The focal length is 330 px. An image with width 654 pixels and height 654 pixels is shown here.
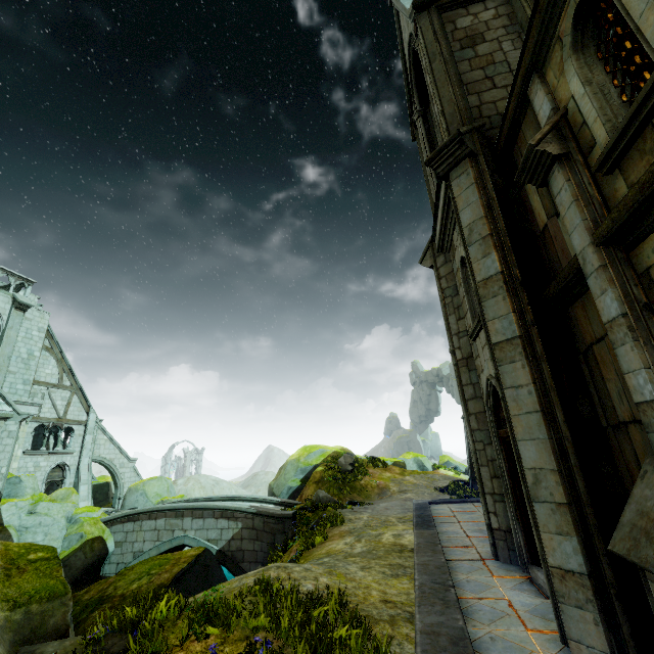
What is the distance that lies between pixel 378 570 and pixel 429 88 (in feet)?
41.2

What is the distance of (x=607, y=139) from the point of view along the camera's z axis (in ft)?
13.1

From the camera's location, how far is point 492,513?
25.8ft

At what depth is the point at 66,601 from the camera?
5844 millimetres

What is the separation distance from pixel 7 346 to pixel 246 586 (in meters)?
20.3

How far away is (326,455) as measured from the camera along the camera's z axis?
24531mm

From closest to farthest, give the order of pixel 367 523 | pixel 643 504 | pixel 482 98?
pixel 643 504 < pixel 482 98 < pixel 367 523

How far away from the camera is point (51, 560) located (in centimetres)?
670

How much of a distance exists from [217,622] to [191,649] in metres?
0.40

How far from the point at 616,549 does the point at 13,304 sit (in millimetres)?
25767

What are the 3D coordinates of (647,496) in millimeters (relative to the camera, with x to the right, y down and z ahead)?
(3385, 1787, 3455)

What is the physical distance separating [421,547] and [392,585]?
208 centimetres

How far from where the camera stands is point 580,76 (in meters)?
4.30

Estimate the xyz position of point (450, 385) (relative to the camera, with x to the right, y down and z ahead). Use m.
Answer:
(26.12, 12.47, 69.38)

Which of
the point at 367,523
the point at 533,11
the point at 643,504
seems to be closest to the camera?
the point at 643,504

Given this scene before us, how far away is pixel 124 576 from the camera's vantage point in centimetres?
820

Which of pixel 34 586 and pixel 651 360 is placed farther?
pixel 34 586

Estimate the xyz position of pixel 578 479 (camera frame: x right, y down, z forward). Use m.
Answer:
(3.48, 2.11, 4.52)

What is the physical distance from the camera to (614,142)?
375cm

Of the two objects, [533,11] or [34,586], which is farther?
[34,586]

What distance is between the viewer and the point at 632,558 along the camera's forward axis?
321 cm

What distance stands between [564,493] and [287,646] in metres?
4.45

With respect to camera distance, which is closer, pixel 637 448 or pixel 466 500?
pixel 637 448
